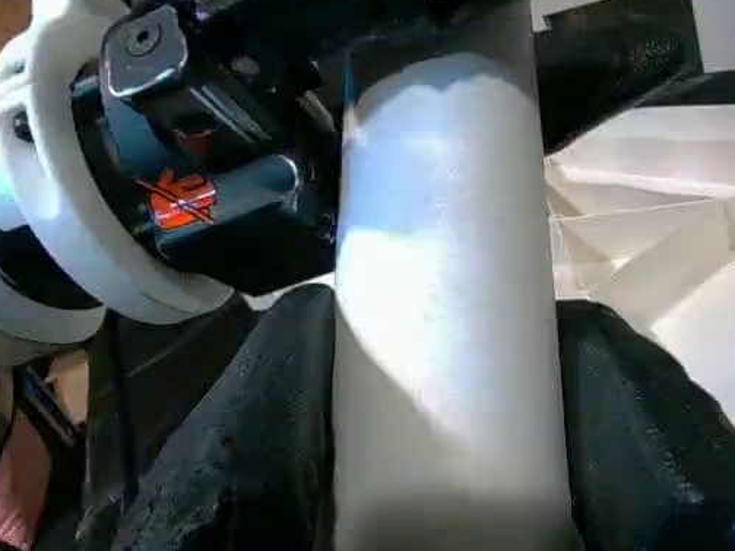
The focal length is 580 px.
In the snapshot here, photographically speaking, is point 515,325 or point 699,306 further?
point 699,306

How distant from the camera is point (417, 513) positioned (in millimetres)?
79

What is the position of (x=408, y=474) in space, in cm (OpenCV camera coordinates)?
(0.6, 2.8, 8.1)

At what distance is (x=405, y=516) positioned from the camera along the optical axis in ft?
0.262

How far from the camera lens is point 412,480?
3.16 inches

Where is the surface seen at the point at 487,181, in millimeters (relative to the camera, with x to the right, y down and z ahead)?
(20, -16, 95)

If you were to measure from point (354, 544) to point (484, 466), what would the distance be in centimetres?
2.2

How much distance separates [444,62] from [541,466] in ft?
0.228

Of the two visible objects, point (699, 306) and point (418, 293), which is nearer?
point (418, 293)

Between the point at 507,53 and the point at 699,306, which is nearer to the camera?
the point at 507,53

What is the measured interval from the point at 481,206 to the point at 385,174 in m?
0.018

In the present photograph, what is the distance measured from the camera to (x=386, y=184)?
0.098m

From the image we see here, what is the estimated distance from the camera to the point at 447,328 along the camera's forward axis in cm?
8.6

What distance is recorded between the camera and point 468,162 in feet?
0.314

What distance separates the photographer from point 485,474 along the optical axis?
0.079 metres

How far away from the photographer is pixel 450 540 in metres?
0.077

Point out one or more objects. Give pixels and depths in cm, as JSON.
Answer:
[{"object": "leg", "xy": [436, 287], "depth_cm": 8.8}]
